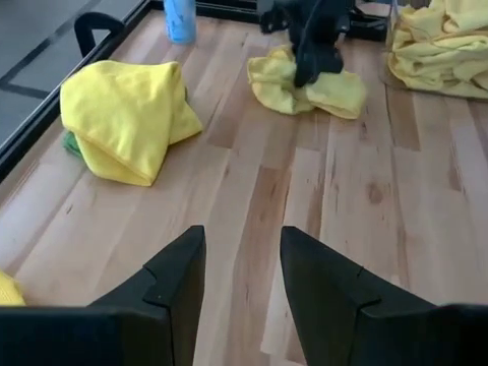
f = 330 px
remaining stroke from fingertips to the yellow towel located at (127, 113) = 12.9 inches
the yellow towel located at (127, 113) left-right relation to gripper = left
